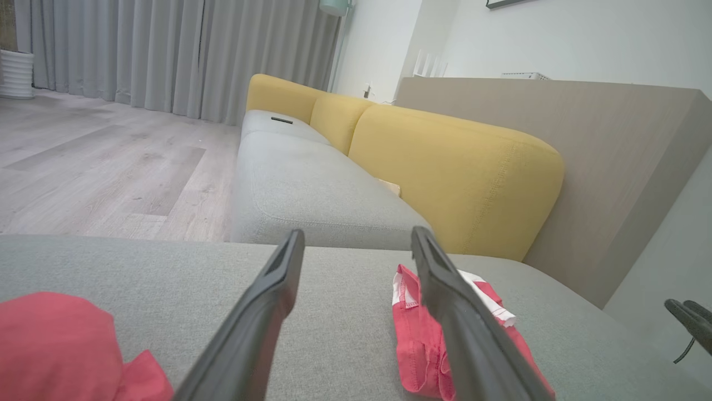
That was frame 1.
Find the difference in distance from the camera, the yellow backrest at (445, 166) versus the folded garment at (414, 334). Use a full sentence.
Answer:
The range offset of the yellow backrest at (445, 166) beyond the folded garment at (414, 334) is 63.7 cm.
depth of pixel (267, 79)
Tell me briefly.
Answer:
The distance between the lens and pixel (267, 79) is 265.0 cm.
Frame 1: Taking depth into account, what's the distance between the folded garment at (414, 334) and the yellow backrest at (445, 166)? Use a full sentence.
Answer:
The estimated distance from the yellow backrest at (445, 166) to the folded garment at (414, 334) is 73.4 cm.
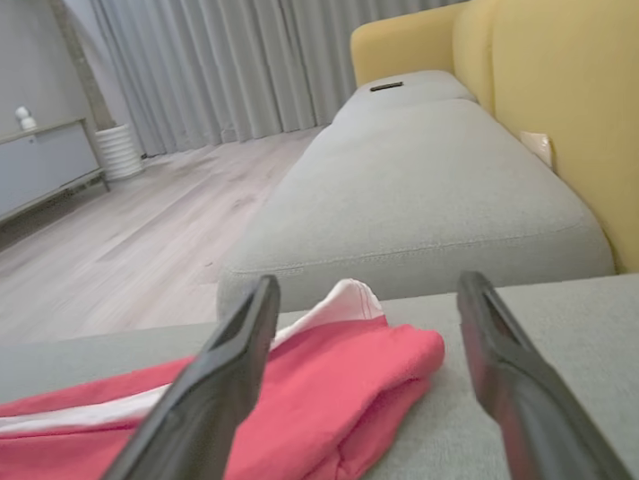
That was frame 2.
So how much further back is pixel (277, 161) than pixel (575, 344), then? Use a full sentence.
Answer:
Measured from the camera, pixel (277, 161) sits behind pixel (575, 344) by 255.9 cm.
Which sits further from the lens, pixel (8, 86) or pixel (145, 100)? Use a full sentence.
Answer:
When pixel (145, 100) and pixel (8, 86) are compared by camera distance, the farther is pixel (145, 100).
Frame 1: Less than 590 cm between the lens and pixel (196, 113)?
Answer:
Yes
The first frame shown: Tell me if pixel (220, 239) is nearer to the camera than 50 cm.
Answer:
No
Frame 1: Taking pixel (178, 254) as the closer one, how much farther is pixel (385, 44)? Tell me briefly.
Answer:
Relative to pixel (178, 254), pixel (385, 44) is further back by 176.1 cm.
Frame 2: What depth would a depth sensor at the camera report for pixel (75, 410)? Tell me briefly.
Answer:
The depth of pixel (75, 410) is 29.5 cm.
